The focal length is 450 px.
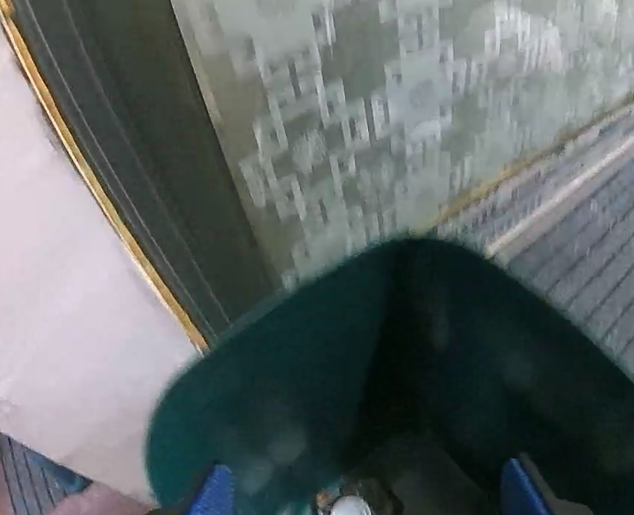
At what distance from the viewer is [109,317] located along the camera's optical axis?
0.773 ft

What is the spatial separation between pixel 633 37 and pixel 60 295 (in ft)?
2.464

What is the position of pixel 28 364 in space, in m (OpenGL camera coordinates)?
(-0.162, -0.050, -0.208)

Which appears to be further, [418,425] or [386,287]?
[418,425]

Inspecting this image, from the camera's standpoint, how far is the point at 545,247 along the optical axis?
1.953 feet

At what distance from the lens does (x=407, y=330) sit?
0.315 meters

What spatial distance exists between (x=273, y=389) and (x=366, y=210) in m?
0.184

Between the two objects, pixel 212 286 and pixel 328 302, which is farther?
pixel 212 286

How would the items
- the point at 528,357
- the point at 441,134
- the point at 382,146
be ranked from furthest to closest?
the point at 441,134 > the point at 382,146 > the point at 528,357

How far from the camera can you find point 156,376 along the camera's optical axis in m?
0.285

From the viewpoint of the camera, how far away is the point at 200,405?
0.770 ft

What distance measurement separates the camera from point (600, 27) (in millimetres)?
433

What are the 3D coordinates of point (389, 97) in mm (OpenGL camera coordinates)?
(52, 125, -330)

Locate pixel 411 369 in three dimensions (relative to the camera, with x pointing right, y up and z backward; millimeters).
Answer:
(76, -90, -351)

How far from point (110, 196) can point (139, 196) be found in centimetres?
2.0

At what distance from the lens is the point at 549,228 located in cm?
61.5

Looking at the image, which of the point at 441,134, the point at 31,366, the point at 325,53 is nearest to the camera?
the point at 31,366

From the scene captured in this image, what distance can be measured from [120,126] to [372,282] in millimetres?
173

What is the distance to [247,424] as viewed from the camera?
277 millimetres

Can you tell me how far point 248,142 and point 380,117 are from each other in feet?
0.366

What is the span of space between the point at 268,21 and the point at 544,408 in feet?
0.953

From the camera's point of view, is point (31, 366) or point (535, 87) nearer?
point (31, 366)

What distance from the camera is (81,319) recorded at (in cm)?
22.3
